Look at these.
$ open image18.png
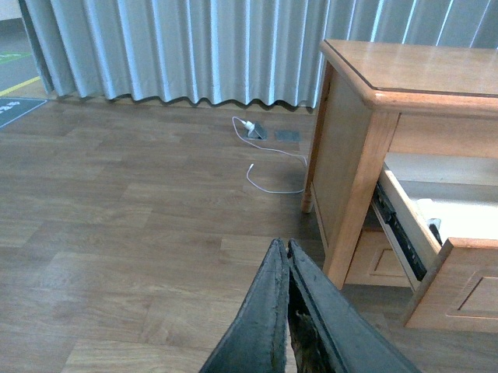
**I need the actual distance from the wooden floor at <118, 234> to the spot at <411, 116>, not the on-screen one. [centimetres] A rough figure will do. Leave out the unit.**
80

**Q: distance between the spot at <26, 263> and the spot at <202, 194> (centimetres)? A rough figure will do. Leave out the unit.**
53

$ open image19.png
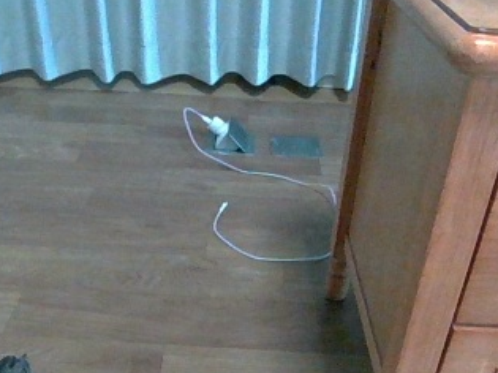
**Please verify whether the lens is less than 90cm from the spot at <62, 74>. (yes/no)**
No

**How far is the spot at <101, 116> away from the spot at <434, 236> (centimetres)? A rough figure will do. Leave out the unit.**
126

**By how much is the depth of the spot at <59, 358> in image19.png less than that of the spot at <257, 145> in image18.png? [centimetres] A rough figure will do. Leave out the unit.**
55

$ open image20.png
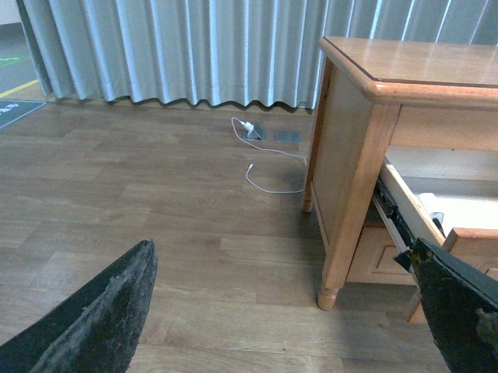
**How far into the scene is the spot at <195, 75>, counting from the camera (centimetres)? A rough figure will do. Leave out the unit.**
167

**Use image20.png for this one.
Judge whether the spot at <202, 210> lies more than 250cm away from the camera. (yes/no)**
No

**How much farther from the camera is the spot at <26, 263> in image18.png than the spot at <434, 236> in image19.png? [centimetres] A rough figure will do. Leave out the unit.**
31

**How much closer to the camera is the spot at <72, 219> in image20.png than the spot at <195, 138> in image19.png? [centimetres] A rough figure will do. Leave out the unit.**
58

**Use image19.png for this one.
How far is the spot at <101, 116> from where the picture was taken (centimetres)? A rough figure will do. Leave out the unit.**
161

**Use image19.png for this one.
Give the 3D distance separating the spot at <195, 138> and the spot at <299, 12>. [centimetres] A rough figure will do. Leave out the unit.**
47

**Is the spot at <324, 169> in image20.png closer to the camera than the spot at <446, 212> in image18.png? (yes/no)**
No

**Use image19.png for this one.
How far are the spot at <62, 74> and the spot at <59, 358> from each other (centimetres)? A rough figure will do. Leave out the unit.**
111

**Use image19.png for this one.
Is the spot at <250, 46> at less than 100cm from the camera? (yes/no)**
No

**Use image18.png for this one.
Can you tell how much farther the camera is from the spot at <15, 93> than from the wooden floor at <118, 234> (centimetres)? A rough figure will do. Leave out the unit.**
94

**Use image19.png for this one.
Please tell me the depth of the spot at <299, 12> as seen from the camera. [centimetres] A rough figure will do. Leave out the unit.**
172

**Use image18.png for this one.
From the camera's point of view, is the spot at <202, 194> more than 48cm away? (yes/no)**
Yes

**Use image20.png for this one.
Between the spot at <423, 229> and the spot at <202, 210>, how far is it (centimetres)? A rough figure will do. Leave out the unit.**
72

